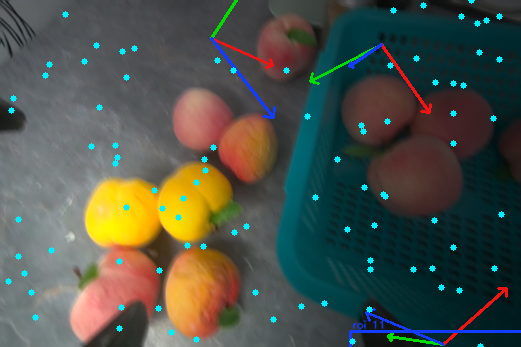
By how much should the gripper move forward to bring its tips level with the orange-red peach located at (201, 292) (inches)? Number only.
2.7

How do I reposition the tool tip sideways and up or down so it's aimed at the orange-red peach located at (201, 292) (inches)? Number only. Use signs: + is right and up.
-1.8, -4.1

